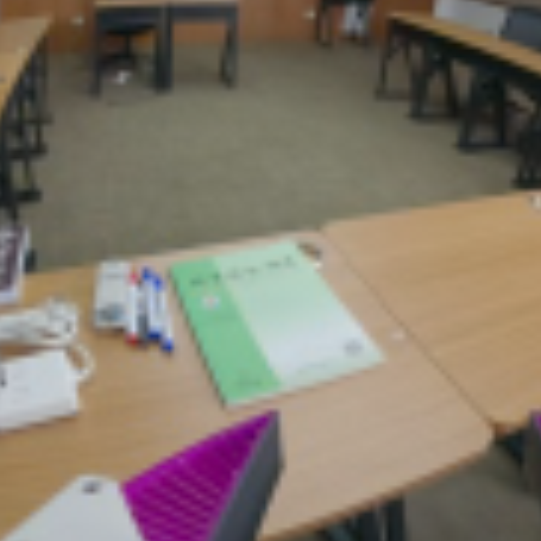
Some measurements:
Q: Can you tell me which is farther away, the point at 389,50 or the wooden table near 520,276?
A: point at 389,50
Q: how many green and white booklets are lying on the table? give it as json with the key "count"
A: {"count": 1}
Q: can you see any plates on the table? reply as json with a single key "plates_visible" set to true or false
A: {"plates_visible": false}
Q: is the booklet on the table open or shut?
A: it's shut, lying flat on the table.
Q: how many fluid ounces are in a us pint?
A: there are 16 us fluid ounces in a us pint.
